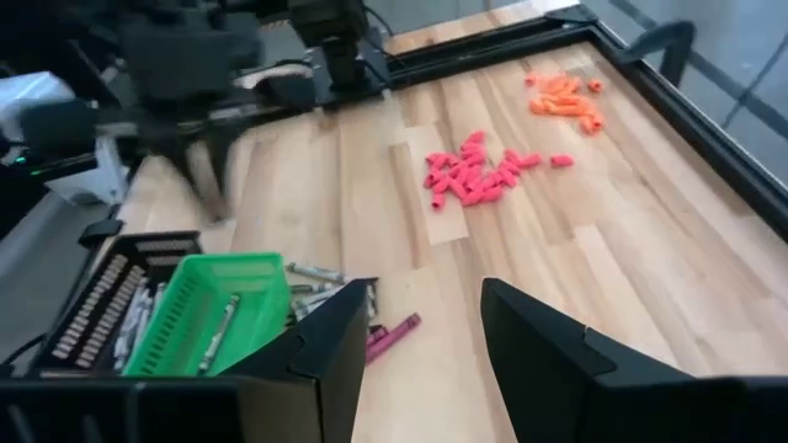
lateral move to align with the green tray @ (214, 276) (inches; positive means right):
-7.5
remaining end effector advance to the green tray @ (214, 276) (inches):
10.5
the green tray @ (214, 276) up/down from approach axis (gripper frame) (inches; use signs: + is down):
5.4
